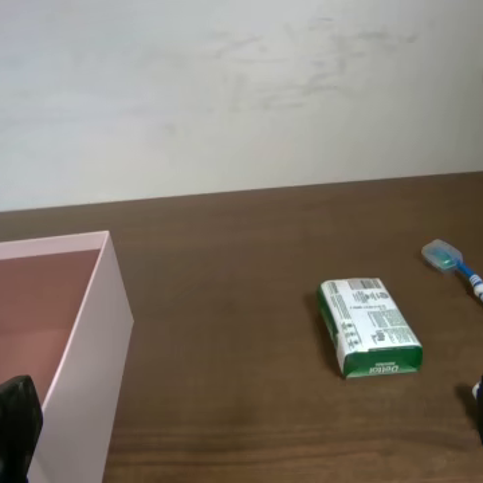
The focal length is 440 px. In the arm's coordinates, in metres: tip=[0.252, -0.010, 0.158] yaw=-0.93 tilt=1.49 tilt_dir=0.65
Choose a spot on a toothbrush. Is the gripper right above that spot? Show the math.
Toothbrush: at (443, 255)
Going straight down, the gripper lands: below the image
Error right in the image ≈ 0.176 m
Error up in the image ≈ 0.296 m
Image right, in the arm's axes = (cos(yaw), sin(yaw)) = (cos(-0.93), sin(-0.93)) = (0.598, -0.802)
Image up, in the arm's axes = (-sin(yaw), cos(yaw)) = (0.802, 0.598)
Move = error right · image right + error up · image up = 0.176 · (0.598, -0.802) + 0.296 · (0.802, 0.598) = (0.343, 0.036) m
Target = tip + move = (0.252, -0.010) + (0.343, 0.036) = (0.595, 0.026) m
Length of the move = √(0.343² + 0.036²) = 0.345 m
Lined up (within 0.02 m)? 0.345 ≥ 0.02, so no
